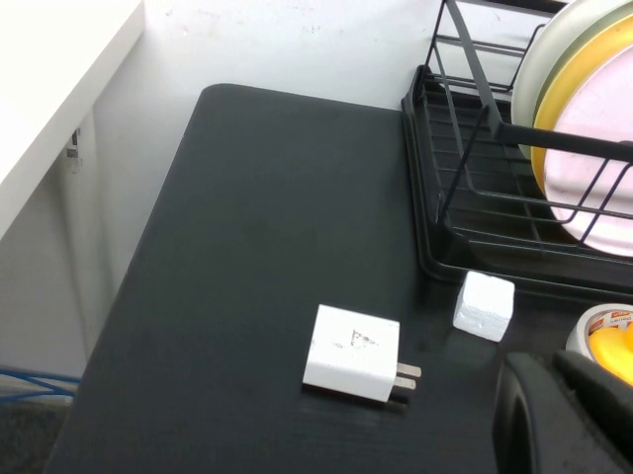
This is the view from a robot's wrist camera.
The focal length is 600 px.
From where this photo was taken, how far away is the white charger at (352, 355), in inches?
Approximately 13.8 inches
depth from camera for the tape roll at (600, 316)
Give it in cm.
Approximately 43.3 centimeters
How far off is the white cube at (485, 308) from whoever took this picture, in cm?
Approximately 41.0 centimeters
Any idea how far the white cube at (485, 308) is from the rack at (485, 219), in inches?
Approximately 5.2 inches
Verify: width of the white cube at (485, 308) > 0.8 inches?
Yes
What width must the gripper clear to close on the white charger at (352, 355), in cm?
Approximately 5.0 centimeters
